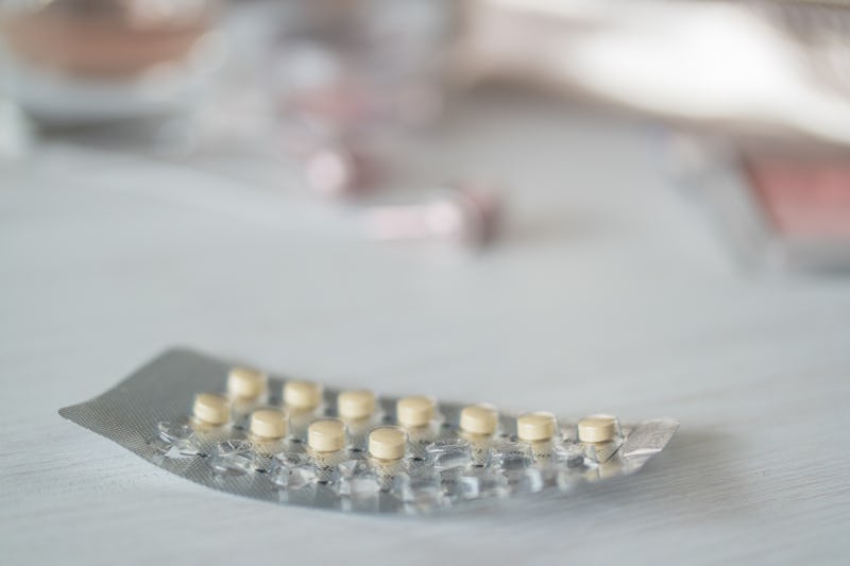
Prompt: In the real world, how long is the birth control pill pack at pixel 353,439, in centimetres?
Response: 9.8 cm

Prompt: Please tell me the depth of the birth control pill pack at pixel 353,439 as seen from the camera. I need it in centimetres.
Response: 28.0 cm

